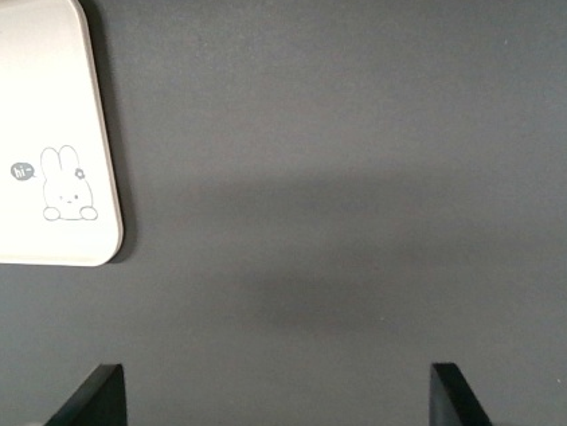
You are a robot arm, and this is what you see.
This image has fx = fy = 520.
checking depth order, the spot at (397, 415) or the spot at (554, 378) nearer the camera?
=> The spot at (554, 378)
between the spot at (364, 303) and the spot at (532, 54) which is further from camera
=> The spot at (364, 303)
Between the spot at (427, 108) and the spot at (364, 303), how far is it?
=> 5.5 inches
Roughly how far is the spot at (554, 378) from the spot at (397, 415) in the actual scene?
=> 4.3 inches
Report the depth value at the spot at (388, 55).
=> 12.3 inches
At what distance from the camera does the spot at (551, 231) appear?
=> 11.9 inches
What's the length of the vector from the spot at (388, 55) to the spot at (551, 231)?
=> 5.6 inches
